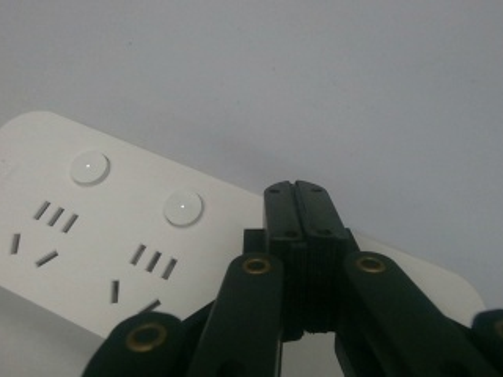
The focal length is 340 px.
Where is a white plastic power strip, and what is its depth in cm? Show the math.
Position in the image: (93, 225)
Endpoints: (57, 311), (124, 143)
Size in pixels = sqrt((124 - 57)^2 + (311 - 143)^2) = 181 px
Actual size: about 6.5 cm
Distance from the camera = focal length * actual size / size in pixels = 340 * 6.5 / 181 = 12.2 cm
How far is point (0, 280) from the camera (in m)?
0.116
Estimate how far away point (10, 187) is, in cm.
13.0
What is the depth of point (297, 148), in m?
0.177
